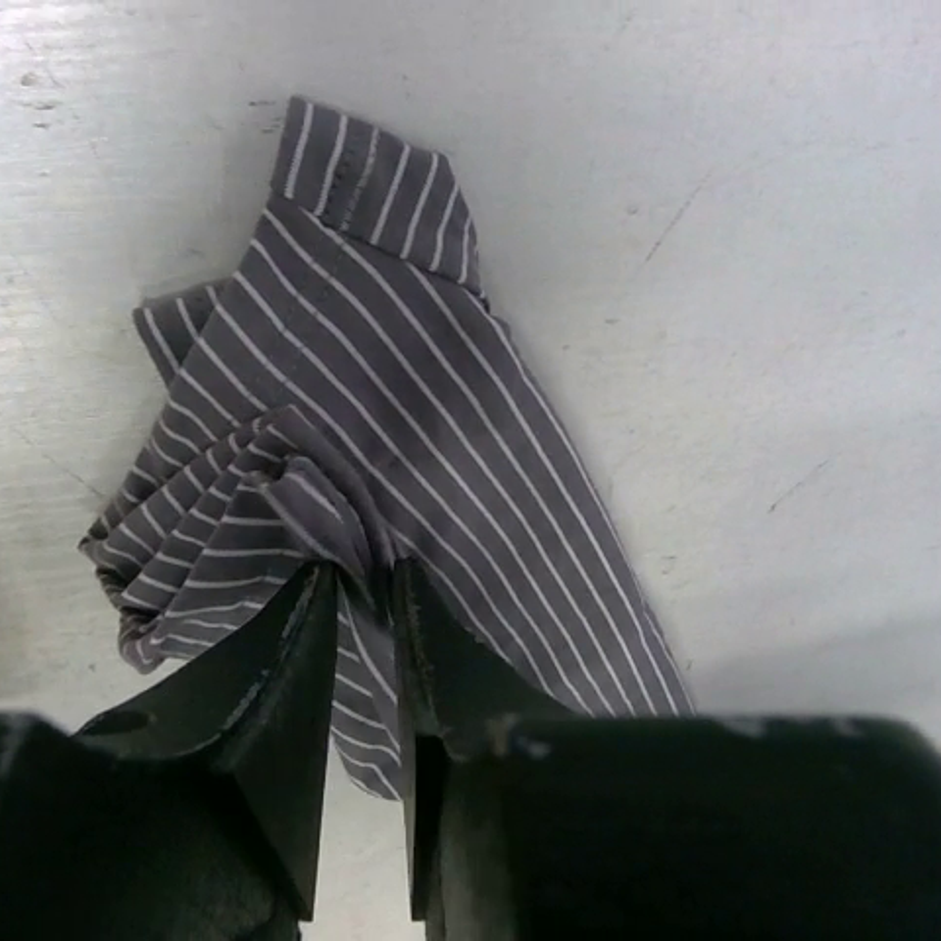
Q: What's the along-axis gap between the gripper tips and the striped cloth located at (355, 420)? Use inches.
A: 1.6
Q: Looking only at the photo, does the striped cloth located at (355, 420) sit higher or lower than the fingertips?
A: higher
